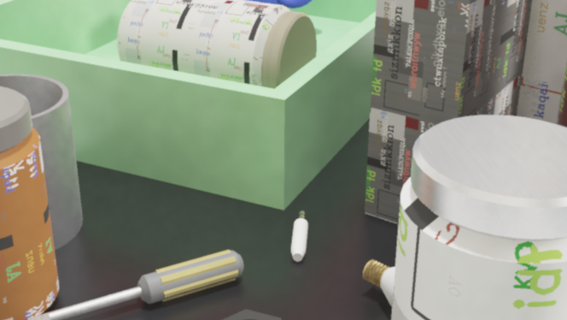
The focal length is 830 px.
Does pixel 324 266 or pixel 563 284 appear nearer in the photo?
pixel 563 284

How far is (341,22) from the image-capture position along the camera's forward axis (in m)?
0.868

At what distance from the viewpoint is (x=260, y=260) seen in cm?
47.0

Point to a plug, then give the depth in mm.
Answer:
(299,237), 477 mm

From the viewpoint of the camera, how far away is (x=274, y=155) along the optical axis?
0.507 m

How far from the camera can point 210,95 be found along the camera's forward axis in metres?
0.509

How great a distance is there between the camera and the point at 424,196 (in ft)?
0.886

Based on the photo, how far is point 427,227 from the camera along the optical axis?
10.60 inches

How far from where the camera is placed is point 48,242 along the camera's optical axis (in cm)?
41.4

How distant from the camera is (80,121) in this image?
22.24 inches

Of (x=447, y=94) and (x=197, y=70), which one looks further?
(x=197, y=70)

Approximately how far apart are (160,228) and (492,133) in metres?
0.262

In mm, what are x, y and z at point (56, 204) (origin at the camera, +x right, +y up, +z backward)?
(-128, -25, -470)

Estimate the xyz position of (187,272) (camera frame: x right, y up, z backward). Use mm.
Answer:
(-50, -58, -433)

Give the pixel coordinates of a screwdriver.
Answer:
[160,285]

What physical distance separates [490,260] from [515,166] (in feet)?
0.110

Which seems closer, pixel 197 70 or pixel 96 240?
pixel 96 240

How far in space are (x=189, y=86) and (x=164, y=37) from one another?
0.448 feet
